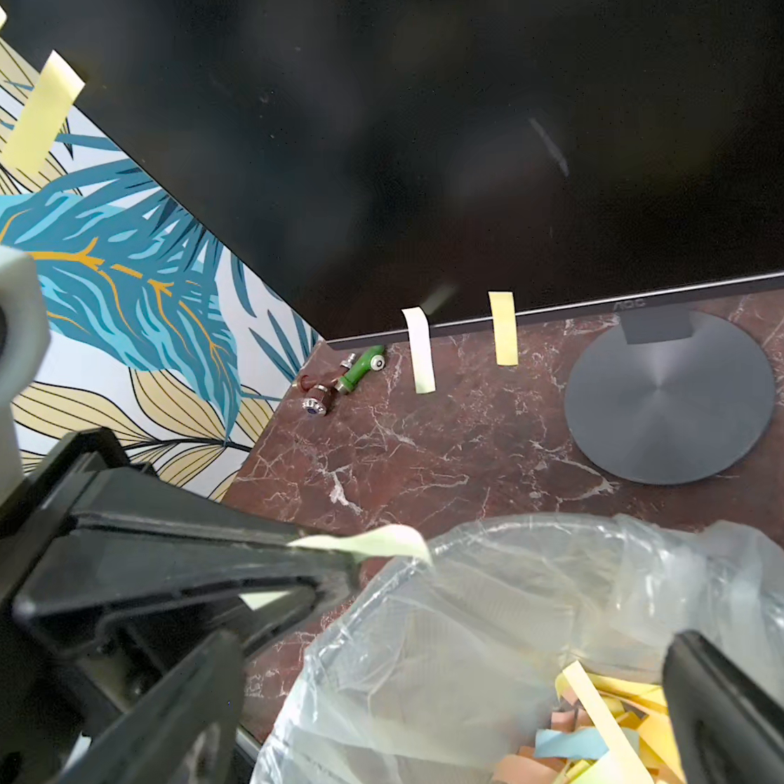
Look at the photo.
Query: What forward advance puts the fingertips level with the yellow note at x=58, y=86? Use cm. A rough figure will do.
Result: 28
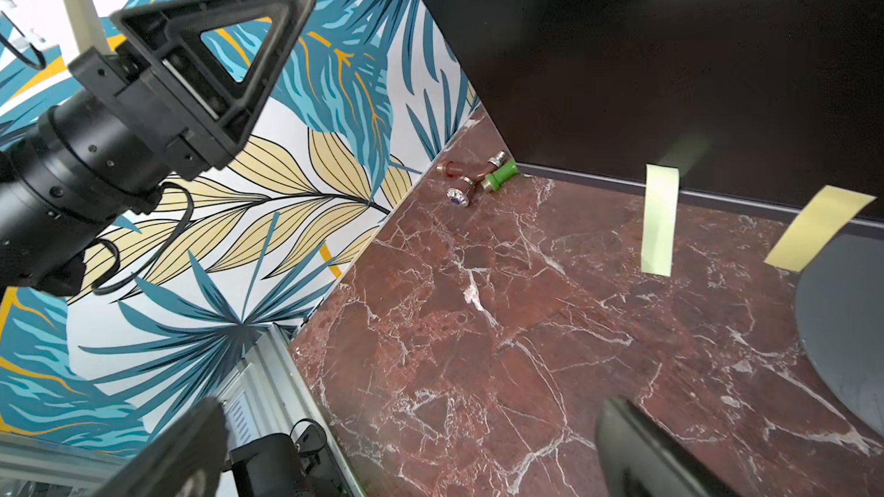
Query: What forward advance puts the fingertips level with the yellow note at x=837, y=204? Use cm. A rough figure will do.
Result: 13
